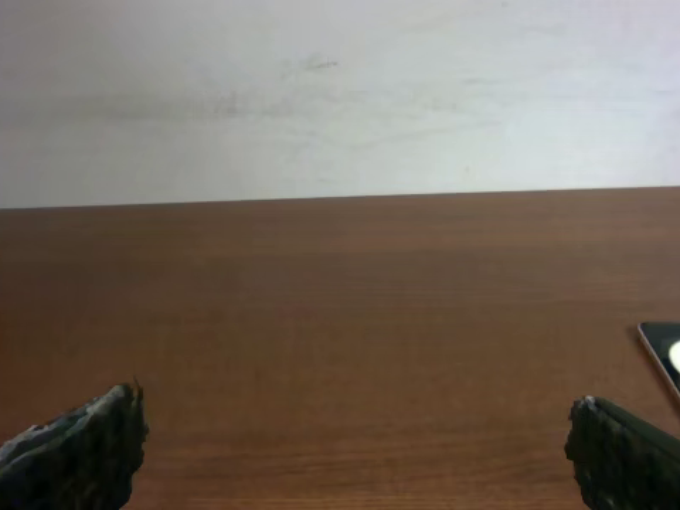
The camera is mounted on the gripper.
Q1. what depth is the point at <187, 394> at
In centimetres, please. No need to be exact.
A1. 34 cm.

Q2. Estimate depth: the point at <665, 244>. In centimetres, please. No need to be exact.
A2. 47 cm.

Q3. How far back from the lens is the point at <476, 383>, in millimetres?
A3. 323 mm.

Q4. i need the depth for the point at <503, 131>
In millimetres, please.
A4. 567 mm.

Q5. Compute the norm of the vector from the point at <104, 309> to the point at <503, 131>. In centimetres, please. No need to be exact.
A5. 49 cm.

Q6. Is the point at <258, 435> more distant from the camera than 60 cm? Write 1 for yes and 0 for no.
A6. 0

